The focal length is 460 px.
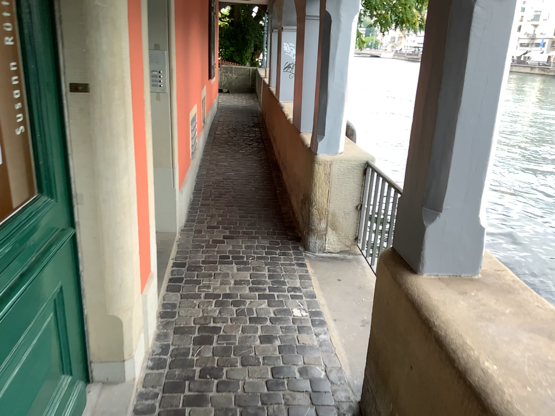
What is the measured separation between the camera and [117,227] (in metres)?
1.81

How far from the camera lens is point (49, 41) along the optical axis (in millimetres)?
1472

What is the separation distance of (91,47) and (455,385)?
4.99 feet

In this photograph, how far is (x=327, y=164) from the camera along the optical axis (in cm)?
332

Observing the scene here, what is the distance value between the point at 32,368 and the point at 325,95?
8.23 ft

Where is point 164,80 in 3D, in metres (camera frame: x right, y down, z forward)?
(-0.69, -0.82, 2.94)

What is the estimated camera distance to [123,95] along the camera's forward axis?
1.68 m

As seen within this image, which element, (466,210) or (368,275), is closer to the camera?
(466,210)

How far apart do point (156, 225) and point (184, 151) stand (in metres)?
1.23

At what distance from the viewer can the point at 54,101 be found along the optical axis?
4.94 feet

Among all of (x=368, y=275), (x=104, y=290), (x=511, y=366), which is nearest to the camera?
(x=511, y=366)

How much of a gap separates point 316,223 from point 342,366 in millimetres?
1398

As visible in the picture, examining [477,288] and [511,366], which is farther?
[477,288]

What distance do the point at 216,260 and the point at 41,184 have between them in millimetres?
1868

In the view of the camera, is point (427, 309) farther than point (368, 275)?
No

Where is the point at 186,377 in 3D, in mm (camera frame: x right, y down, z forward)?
(-394, 769, 2098)

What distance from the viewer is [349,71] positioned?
3.15 m

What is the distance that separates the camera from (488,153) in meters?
1.47

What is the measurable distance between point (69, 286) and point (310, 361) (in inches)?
47.0

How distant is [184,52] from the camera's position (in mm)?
3715

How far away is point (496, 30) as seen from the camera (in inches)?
52.2

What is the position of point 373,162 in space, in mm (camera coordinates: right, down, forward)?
(734, -336, 3385)

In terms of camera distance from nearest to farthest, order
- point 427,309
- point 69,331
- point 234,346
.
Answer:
point 427,309 → point 69,331 → point 234,346
